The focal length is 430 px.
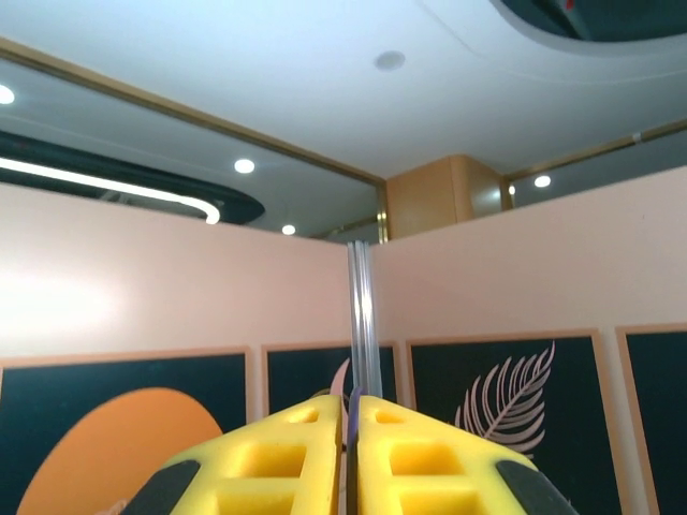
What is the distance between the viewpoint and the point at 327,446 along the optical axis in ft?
0.23

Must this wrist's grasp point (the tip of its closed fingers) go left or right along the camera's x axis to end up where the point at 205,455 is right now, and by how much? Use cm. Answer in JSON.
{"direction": "left", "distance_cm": 2.3}

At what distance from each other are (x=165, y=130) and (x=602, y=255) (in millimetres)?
2473

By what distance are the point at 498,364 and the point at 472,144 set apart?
8.108 ft

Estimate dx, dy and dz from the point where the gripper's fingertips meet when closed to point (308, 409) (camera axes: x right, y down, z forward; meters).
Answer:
(-0.008, -0.005, -0.011)

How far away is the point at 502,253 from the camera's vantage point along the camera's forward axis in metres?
0.69

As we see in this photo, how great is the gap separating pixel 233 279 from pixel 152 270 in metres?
0.13

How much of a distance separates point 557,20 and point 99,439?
2.36 meters

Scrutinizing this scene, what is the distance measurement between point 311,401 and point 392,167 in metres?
3.23

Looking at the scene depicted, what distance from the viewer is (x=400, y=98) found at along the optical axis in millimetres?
2284

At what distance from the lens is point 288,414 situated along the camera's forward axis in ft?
0.27

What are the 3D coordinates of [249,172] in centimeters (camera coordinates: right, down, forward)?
(-67.2, -64.2, 310.4)

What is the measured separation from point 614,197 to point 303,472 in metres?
0.67

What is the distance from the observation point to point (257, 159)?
2.91 m

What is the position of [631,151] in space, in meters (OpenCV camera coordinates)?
(2.037, -0.759, 2.949)

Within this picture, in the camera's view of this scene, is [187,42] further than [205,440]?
Yes

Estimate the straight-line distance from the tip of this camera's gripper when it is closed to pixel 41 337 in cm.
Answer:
52.2

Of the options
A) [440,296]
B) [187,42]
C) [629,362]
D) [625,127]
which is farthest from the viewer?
[625,127]

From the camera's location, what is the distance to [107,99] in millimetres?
2158

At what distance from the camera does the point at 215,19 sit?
167.6 cm

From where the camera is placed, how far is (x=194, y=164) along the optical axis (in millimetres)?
2950

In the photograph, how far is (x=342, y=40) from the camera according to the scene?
1.82m

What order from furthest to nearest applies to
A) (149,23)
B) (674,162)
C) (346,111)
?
(674,162) > (346,111) > (149,23)

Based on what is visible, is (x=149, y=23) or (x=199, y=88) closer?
(x=149, y=23)

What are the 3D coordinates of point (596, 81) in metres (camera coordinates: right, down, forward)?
(1.341, -0.942, 2.211)

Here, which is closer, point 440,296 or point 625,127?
point 440,296

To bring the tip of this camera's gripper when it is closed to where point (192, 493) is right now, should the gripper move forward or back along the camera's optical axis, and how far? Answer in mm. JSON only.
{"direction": "back", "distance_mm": 37}
